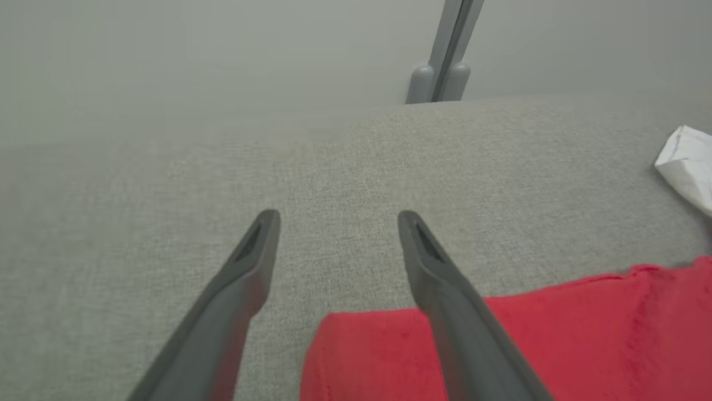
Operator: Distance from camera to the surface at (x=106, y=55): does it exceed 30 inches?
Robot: nope
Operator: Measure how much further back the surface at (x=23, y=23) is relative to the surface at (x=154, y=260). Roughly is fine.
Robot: 8 inches.
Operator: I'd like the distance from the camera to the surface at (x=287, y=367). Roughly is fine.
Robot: 5 inches from the camera.
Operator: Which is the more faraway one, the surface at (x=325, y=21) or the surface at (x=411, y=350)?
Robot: I think the surface at (x=325, y=21).
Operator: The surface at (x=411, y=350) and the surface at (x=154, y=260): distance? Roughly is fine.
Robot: I'd say 6 inches.
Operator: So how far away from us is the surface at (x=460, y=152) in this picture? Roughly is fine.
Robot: 9 inches from the camera.
